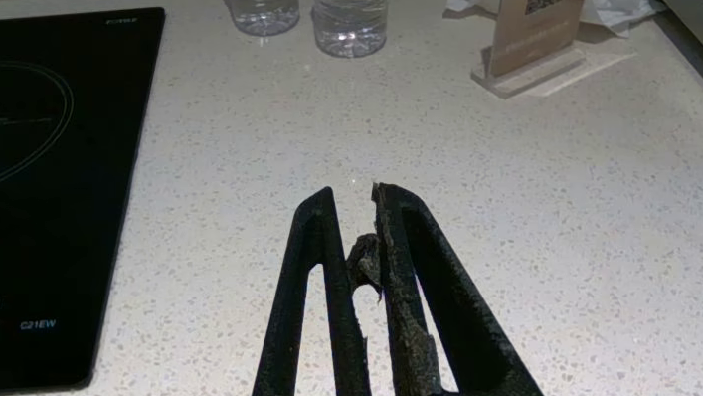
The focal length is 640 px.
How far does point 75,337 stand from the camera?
350 millimetres

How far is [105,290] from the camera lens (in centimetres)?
37.5

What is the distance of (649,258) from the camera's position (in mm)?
401

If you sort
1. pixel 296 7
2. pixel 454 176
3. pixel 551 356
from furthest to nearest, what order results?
pixel 296 7 > pixel 454 176 > pixel 551 356

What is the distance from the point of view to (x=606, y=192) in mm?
443

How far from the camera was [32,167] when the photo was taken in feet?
1.50

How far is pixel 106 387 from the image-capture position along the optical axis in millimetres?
332

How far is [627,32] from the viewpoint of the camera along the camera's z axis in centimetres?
58.6

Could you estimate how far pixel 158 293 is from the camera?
379 millimetres

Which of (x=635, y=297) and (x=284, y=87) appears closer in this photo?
(x=635, y=297)

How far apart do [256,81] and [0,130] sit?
20.8cm

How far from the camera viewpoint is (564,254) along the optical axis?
0.40 metres

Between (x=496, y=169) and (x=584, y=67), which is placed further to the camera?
(x=584, y=67)

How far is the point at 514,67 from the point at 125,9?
1.247 ft

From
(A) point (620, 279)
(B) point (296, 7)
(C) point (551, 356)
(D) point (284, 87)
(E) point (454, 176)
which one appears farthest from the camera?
(B) point (296, 7)

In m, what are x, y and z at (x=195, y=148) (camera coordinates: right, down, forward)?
(-0.119, -0.037, 0.477)

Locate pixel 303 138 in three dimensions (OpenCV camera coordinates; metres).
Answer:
(-0.037, -0.044, 0.485)

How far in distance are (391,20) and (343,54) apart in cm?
7.9

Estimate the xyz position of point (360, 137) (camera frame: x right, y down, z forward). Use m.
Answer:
(0.006, -0.045, 0.485)

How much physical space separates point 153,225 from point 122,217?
0.02 metres

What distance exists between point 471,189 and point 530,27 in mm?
155

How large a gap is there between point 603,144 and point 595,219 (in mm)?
81

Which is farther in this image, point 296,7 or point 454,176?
point 296,7
